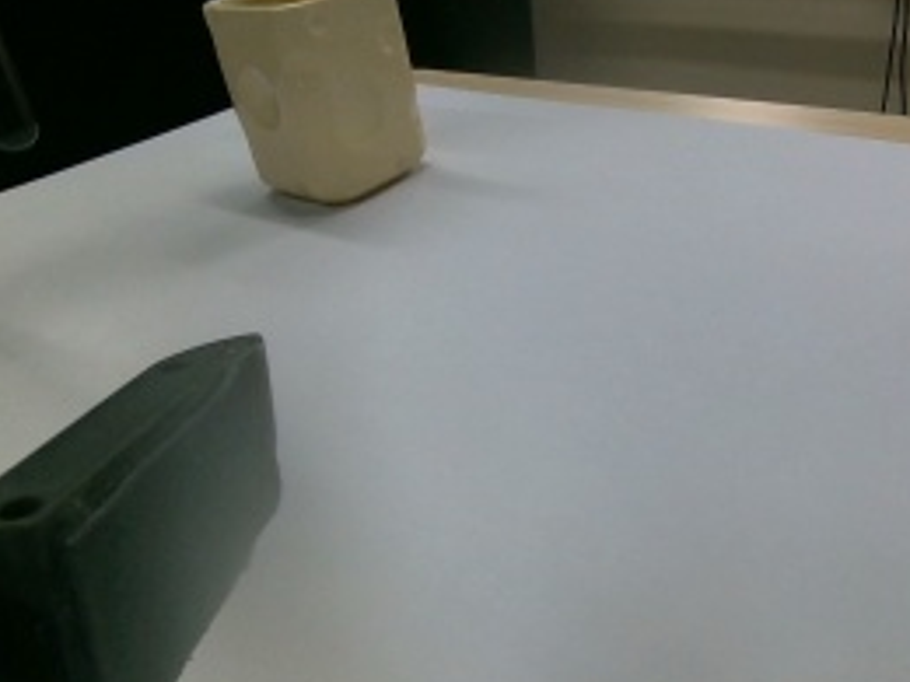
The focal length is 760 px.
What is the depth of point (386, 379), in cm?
28.2
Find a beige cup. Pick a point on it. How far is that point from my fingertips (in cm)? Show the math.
Where the fingertips would meet: at (629, 354), depth: about 11.2 cm
Beige cup: at (306, 33), depth: about 37.4 cm
Ahead = object depth - fingertip depth = 37.4 - 11.2 = 26.2 cm
Right of the fingertips: about -13.9 cm
Down from the fingertips: about -14.3 cm
Straight-line distance = sqrt(ahead^2 + right^2 + down^2) = sqrt(26.2^2 + (-13.9)^2 + (-14.3)^2) = 32.9 cm
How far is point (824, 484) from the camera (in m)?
0.22
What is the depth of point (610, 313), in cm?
30.3
